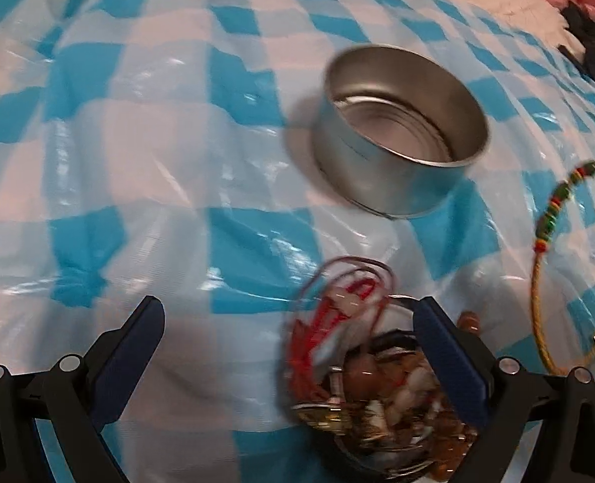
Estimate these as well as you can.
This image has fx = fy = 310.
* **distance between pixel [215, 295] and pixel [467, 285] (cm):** 13.1
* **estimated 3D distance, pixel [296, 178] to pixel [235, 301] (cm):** 7.5
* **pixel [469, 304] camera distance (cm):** 14.7
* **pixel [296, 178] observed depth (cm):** 16.8
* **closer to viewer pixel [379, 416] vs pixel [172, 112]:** pixel [379, 416]
